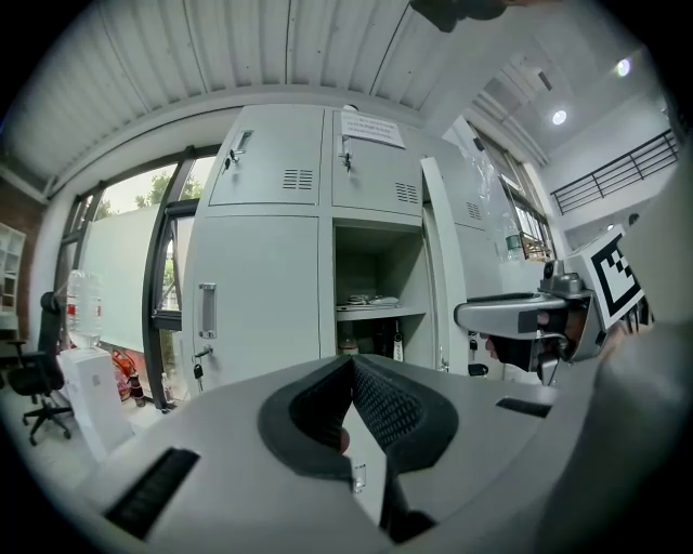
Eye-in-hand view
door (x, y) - 439,267
